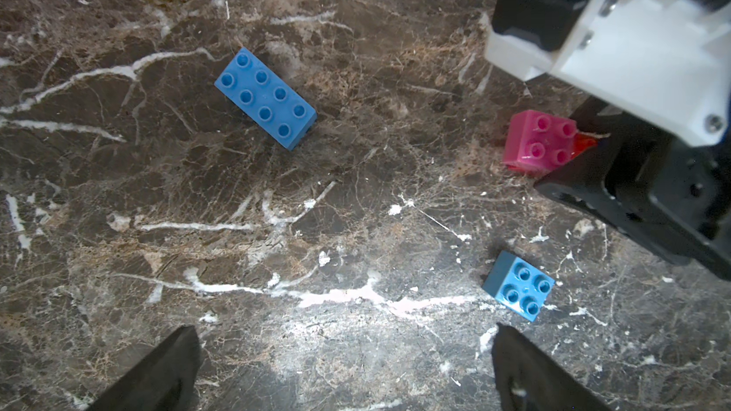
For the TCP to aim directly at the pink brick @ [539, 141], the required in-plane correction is 4.9 in right and 0.9 in up.
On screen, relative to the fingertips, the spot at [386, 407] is lower.
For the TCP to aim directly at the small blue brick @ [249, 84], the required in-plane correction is 2.5 in left and 2.0 in up.
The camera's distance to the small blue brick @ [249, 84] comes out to 7.8 in.
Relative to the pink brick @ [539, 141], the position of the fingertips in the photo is lower.
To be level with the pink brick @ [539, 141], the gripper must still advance 4.5 in.
